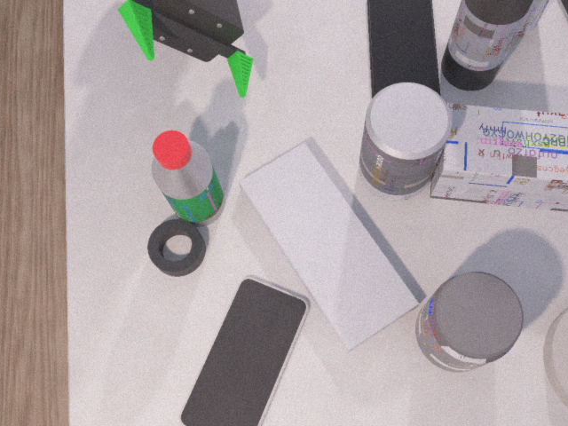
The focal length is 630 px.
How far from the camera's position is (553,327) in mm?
565

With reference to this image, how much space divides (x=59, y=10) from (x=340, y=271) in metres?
1.225

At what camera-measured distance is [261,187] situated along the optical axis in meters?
0.618

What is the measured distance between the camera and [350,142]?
0.652m

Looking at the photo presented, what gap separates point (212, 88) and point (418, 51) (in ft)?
0.740

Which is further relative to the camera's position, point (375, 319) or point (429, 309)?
point (375, 319)

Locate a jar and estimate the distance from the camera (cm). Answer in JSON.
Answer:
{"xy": [469, 322], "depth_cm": 48.5}

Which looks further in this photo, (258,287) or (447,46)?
(447,46)

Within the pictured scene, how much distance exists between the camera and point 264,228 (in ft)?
2.053

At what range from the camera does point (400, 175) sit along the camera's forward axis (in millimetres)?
561

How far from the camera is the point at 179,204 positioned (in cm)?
56.9

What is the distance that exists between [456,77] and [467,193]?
0.432ft

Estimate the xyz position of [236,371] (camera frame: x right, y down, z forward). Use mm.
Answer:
(-43, 144, 573)

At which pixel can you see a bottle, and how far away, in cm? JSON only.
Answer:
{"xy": [187, 178], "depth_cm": 53.4}

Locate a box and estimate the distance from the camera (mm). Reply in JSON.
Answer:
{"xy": [327, 247], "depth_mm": 594}

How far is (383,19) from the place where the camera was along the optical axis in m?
0.690

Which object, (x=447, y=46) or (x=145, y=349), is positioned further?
(x=447, y=46)

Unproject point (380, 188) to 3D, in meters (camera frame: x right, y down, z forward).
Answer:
(0.093, -0.024, 0.605)

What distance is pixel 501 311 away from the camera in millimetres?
486

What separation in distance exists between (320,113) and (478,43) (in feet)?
0.567
